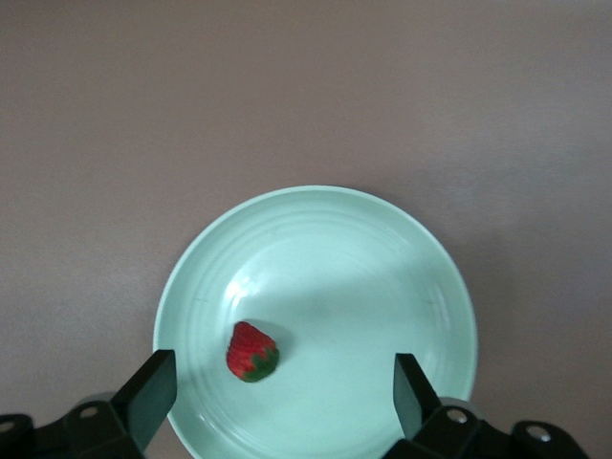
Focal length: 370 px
Please tell me the depth of the plate located at (x=382, y=249) as seen from the camera. No need to be exact.
Answer:
Its depth is about 25 cm.
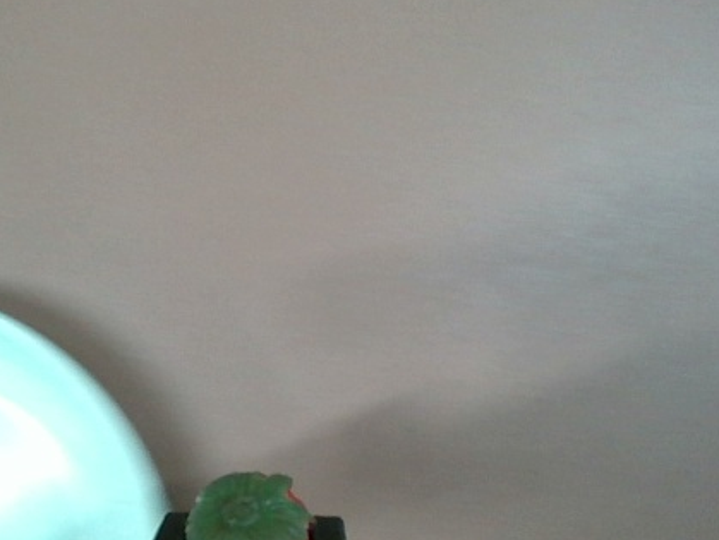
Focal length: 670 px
Please tell me the depth of the bright green leafy cap located at (x=246, y=520) as seen from the camera. No need to be exact.
Answer:
Its depth is about 13 cm.
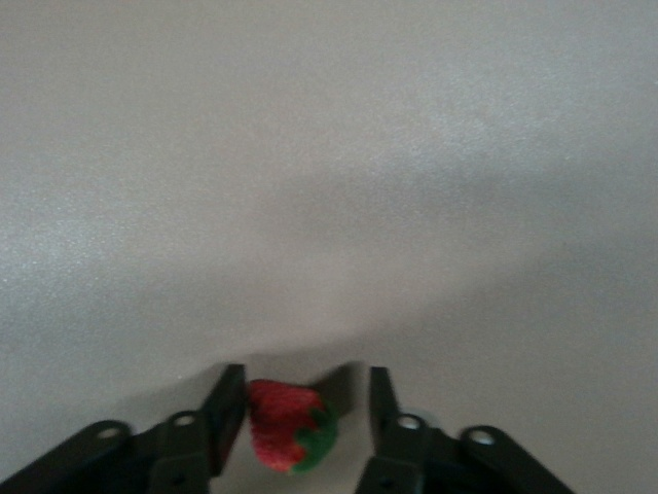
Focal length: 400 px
Please tell me the depth of point (x=642, y=280) as seen from the camera. No need to be exact.
Answer:
Its depth is about 18 cm.
